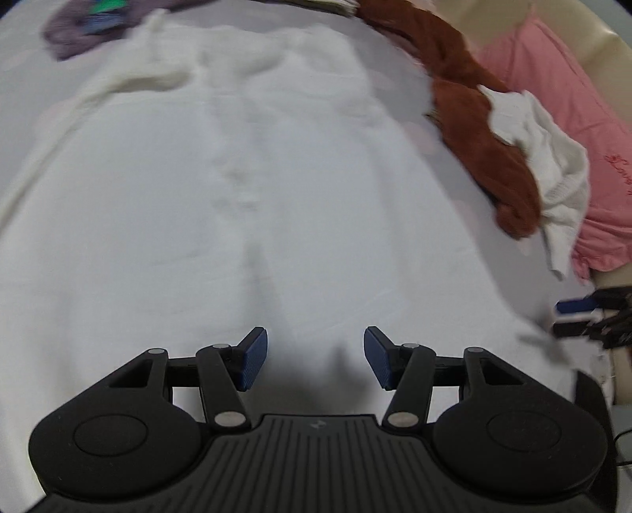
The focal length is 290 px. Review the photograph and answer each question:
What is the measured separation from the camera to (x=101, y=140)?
22.7 centimetres

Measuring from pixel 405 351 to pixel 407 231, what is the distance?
9.58 inches

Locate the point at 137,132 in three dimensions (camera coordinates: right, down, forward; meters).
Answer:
(-0.193, -0.136, 0.246)

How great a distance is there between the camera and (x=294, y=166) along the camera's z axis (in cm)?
29.3

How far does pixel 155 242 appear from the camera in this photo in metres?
0.218

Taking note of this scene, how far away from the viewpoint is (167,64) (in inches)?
11.67

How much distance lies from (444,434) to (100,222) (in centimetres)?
27.7

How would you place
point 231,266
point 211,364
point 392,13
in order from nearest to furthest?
point 211,364
point 231,266
point 392,13

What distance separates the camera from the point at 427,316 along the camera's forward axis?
28.8 cm

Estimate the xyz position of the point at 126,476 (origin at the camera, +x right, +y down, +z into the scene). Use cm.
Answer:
(-3.6, 4.0, 3.4)

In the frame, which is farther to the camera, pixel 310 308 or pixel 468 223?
pixel 468 223

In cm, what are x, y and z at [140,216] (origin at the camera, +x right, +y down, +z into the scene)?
(-15.8, -3.9, 22.1)

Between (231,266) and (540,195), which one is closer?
(231,266)

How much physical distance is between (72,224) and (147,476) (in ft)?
0.838

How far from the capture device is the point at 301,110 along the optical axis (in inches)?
13.36

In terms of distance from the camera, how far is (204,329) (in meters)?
0.209

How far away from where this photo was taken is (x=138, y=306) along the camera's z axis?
7.66 inches

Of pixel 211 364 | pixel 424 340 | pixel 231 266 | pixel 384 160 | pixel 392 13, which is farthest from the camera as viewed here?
pixel 392 13

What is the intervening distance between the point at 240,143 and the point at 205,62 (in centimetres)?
17.8

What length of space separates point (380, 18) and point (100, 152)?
708 millimetres

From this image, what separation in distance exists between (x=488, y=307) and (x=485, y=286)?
29 mm

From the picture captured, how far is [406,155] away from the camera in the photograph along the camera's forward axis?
0.379 meters

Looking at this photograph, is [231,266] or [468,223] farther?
[468,223]
